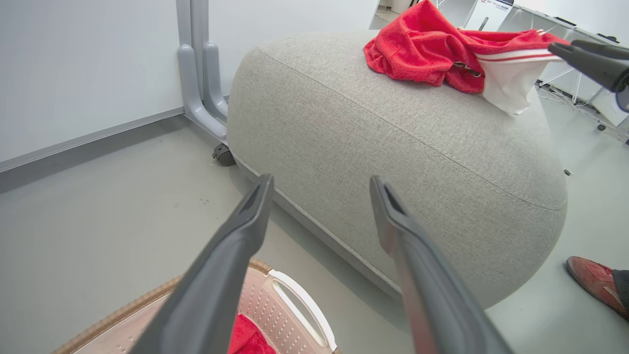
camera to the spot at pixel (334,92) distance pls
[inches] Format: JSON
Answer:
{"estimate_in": 13.2}
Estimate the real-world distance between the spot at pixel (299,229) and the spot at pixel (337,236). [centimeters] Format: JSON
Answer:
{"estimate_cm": 15.1}
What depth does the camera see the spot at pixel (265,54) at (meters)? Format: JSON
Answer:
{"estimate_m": 0.389}
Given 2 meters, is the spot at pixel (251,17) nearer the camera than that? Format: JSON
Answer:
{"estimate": true}
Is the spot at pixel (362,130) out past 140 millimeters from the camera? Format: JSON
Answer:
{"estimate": true}
